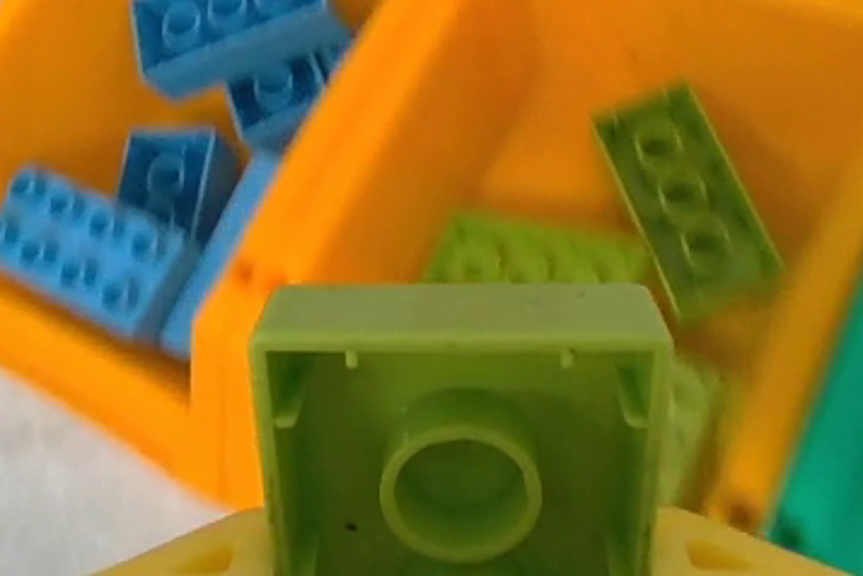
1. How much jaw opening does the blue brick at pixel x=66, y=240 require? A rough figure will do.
approximately 3 cm
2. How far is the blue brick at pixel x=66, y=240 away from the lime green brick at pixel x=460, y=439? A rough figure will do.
approximately 23 cm
